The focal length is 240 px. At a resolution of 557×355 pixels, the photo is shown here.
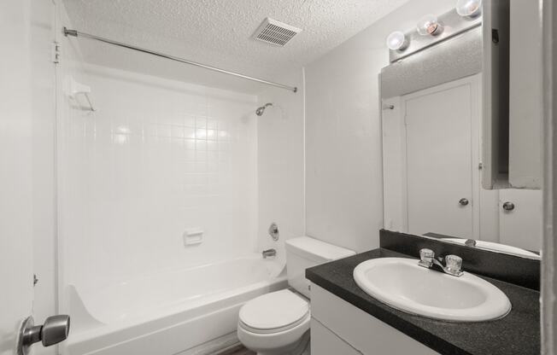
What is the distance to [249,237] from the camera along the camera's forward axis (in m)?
2.77

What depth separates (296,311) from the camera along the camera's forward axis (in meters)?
1.48

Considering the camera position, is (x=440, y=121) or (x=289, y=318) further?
(x=289, y=318)

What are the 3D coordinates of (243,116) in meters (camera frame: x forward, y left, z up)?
(2.74, 0.39, 0.70)

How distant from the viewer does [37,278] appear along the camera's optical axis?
0.92m

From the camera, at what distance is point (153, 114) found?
2.23 metres

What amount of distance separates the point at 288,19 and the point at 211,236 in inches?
80.7

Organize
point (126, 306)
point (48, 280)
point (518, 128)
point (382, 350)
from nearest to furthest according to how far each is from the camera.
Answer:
point (518, 128) → point (382, 350) → point (48, 280) → point (126, 306)

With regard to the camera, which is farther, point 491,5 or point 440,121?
point 440,121

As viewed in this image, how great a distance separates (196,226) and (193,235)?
0.09 m

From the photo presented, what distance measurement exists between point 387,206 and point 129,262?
85.2 inches

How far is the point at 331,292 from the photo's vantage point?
984mm

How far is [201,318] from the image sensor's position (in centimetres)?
162

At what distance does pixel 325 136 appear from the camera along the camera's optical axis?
188 centimetres

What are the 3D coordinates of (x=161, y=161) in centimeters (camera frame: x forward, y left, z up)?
(226, 111, 15)

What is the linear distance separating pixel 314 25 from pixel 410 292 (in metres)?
1.56

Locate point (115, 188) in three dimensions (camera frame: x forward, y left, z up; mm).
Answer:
(2082, 1410, -92)

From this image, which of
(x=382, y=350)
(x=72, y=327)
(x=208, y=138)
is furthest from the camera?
(x=208, y=138)

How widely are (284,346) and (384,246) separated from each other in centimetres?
81

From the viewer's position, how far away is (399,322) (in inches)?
28.8

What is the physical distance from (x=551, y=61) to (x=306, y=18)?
1.49m

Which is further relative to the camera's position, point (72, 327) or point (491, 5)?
point (72, 327)

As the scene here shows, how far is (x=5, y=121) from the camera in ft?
1.40
